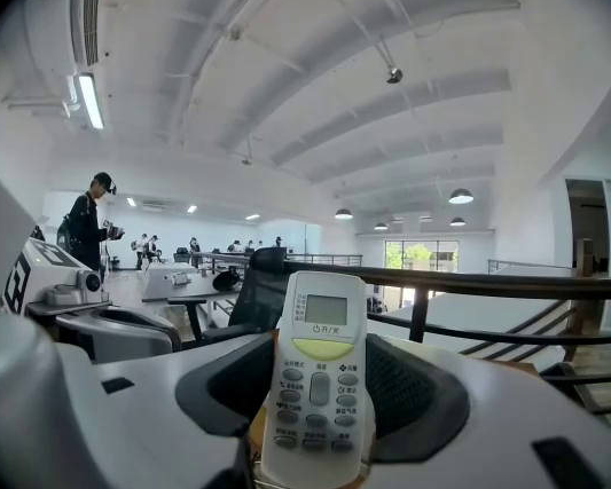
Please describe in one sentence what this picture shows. A wide-angle view shows a white remote control held between dark gripper pads in a large white room with a curved ceiling, railings, a black office chair and several people in the background.
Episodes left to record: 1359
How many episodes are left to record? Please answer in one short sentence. There are 1359 episodes left to record.
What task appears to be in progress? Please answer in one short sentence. A gripper appears to be holding a white remote control.
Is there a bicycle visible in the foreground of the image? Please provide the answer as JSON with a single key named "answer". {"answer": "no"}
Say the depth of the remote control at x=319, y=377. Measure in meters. about 0.08 metres
